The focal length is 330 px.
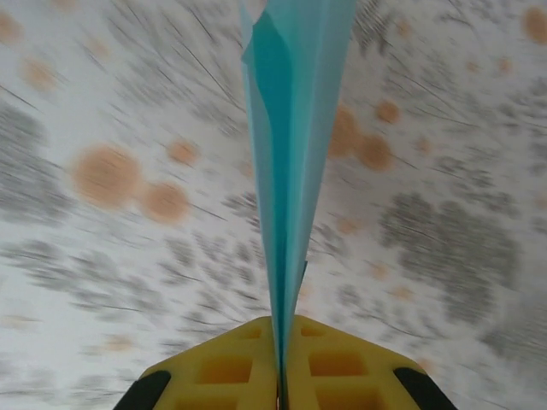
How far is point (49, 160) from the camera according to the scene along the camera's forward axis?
0.714 ft

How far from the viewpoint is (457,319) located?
11.56 inches

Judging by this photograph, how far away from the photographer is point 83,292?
21.8 cm

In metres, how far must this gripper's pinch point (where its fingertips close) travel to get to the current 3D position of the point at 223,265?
0.155

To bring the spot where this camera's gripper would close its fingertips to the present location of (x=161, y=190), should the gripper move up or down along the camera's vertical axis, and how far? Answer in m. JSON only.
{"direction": "up", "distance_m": 0.046}

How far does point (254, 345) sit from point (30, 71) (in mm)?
244

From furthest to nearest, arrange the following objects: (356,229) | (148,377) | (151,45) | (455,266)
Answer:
(455,266), (356,229), (151,45), (148,377)

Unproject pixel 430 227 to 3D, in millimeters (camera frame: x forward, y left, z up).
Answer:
(292, -136, -20)

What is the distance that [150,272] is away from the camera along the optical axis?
22.9 centimetres

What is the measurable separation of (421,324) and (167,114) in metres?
0.267

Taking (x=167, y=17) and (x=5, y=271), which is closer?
(x=5, y=271)

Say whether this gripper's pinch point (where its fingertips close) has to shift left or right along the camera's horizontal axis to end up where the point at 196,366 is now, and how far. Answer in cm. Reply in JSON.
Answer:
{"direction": "left", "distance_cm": 1.7}

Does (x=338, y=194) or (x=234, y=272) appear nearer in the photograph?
(x=234, y=272)

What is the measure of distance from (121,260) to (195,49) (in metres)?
0.162

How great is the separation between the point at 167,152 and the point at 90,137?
5.1 cm

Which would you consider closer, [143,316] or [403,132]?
[143,316]

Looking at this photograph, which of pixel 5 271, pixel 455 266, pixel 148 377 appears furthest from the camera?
pixel 455 266

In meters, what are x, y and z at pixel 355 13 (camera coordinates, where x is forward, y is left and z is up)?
(0.287, -0.069, 0.166)

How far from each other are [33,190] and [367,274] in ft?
0.816

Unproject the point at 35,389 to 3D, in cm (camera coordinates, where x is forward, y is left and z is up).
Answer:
(20.7, 15.1, -11.6)

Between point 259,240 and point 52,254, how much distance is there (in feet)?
0.451

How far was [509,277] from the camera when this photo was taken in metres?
0.313

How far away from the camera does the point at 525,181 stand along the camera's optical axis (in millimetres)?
325

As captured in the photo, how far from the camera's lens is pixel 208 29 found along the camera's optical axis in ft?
0.825

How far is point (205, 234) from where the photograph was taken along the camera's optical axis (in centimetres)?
24.1

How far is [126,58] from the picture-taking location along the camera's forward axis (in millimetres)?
234

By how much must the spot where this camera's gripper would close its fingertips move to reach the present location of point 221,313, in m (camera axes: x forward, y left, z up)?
(0.147, 0.040, -0.043)
